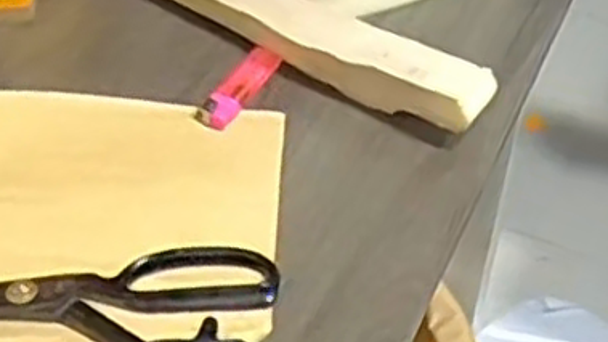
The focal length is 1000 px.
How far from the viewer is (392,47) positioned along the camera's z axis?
2.060ft

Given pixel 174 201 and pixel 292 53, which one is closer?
pixel 174 201

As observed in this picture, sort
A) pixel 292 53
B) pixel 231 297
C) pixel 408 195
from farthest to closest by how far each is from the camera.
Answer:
pixel 292 53 → pixel 408 195 → pixel 231 297

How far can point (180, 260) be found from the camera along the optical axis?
0.544 m

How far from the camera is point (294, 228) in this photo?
574 mm

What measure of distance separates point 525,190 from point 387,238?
3.681 ft

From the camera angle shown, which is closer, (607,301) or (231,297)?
(231,297)

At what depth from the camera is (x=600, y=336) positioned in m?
1.392

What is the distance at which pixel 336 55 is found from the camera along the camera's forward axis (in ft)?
2.081

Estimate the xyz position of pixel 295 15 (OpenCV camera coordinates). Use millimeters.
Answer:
(-5, -102, 661)

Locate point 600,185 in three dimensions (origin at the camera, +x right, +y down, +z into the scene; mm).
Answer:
(481, 24, 1658)

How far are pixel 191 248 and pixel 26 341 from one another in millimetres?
105

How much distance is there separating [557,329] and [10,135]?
978 mm

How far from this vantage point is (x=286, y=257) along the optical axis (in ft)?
1.829

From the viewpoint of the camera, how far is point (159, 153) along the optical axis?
611 millimetres

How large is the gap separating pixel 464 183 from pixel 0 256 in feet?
0.882

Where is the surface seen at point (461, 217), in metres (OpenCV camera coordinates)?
(0.090, 0.027, 0.578)

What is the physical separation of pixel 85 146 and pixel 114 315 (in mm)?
126

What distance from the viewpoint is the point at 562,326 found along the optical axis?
1.399 metres

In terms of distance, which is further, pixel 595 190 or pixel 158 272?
pixel 595 190

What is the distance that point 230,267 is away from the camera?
21.36 inches

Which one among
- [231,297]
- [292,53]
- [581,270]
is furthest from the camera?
[581,270]

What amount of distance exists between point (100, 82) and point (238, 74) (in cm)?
9.8
